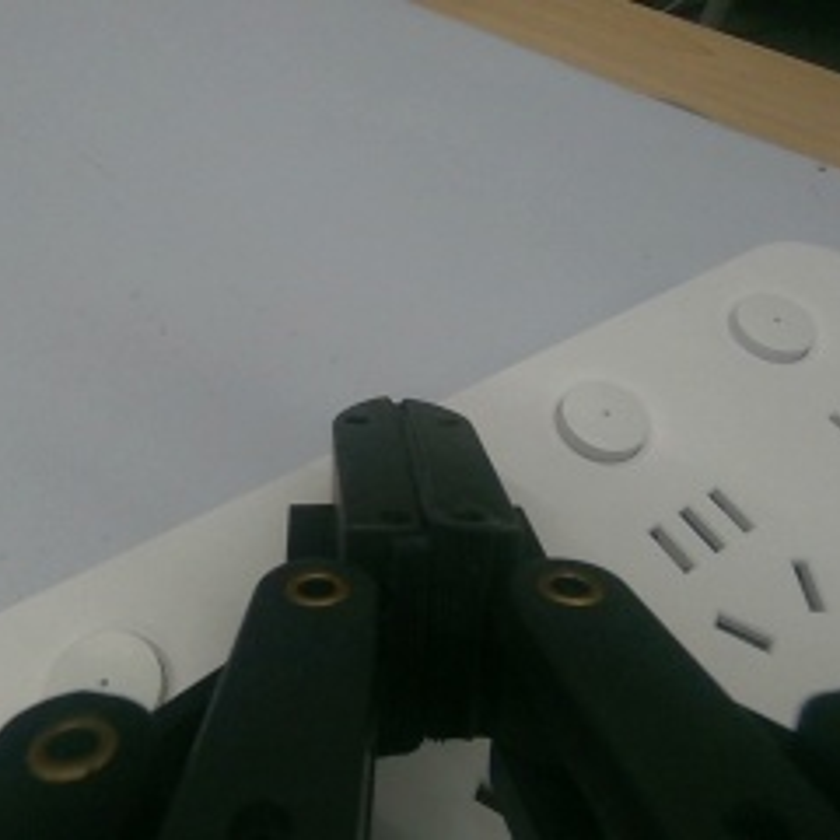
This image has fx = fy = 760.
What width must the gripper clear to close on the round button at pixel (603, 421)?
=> Approximately 15 millimetres.
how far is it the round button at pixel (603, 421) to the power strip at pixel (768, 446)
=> Approximately 27 millimetres.
